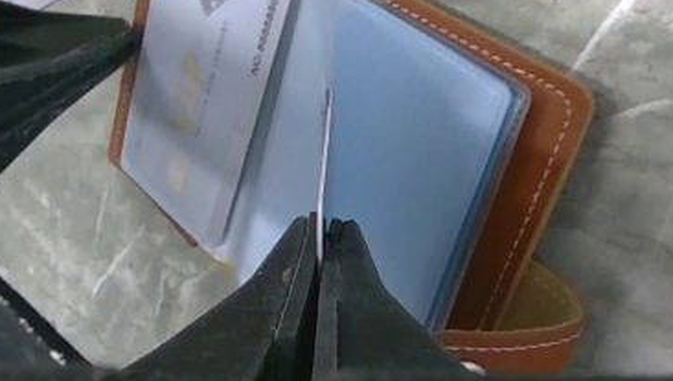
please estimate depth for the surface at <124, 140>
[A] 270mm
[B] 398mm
[A] 270mm
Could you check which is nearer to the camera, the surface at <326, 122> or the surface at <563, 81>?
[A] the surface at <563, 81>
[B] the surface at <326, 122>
[A] the surface at <563, 81>
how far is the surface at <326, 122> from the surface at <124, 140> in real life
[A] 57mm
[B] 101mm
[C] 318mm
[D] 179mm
[B] 101mm
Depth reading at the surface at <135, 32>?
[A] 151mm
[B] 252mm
[B] 252mm
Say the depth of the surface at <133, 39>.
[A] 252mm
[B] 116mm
[A] 252mm
